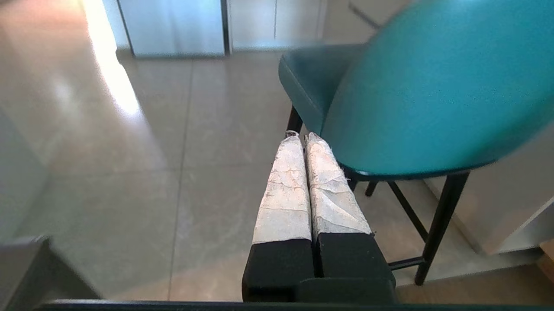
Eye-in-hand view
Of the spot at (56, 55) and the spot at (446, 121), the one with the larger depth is the spot at (56, 55).
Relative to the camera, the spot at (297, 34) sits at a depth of 2.02 m.
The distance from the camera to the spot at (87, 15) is 2.39 m.
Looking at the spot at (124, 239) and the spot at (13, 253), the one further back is the spot at (124, 239).
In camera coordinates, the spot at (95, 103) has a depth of 1.45 m.
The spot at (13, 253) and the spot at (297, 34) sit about 2.05 m from each other.
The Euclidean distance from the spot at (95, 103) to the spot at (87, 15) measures 1.51 m.
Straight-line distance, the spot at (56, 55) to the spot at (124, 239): 1.63 m.
